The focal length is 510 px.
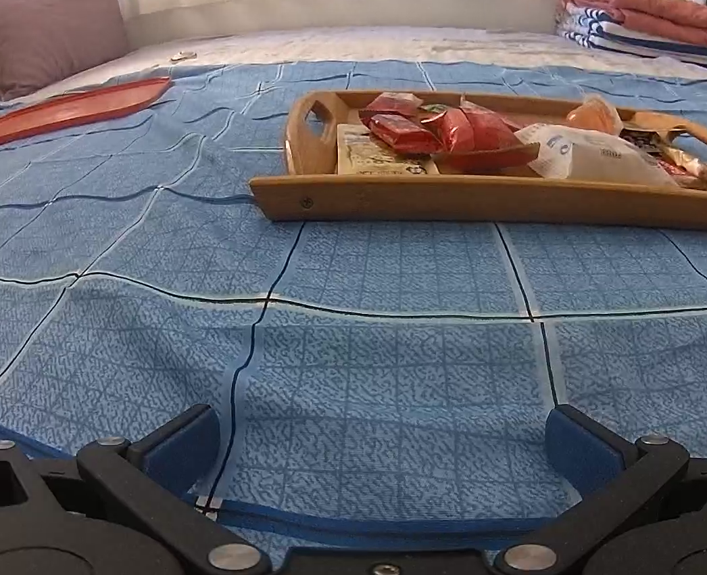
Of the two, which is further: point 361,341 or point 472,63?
point 472,63

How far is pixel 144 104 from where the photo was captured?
58.8 centimetres

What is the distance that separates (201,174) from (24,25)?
1.220 meters

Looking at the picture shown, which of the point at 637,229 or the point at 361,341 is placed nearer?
the point at 361,341

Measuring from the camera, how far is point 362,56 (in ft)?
2.998

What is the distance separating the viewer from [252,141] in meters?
0.404

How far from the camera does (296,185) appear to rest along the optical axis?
27.2 cm

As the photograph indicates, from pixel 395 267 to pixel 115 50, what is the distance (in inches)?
64.22

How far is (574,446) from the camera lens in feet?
0.369

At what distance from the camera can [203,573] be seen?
5.7cm

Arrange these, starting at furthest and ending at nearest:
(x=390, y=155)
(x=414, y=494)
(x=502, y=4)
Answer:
1. (x=502, y=4)
2. (x=390, y=155)
3. (x=414, y=494)

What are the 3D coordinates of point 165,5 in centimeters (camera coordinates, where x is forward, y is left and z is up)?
(147.8, 67.1, 97.4)

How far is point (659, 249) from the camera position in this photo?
0.246 meters

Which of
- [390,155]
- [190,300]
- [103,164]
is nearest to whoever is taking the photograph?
[190,300]

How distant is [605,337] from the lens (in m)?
0.175

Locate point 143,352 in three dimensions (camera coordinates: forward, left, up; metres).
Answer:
(0.181, 0.080, -0.025)

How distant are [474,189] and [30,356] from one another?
235 millimetres

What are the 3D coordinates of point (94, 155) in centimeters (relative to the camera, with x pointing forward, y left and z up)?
(42.7, 24.9, 12.5)

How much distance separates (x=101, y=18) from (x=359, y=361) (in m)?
1.670

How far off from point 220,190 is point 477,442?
23.8cm

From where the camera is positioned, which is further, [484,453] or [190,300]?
[190,300]

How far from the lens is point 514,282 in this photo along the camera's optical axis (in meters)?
0.220

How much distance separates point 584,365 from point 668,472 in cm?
9.6
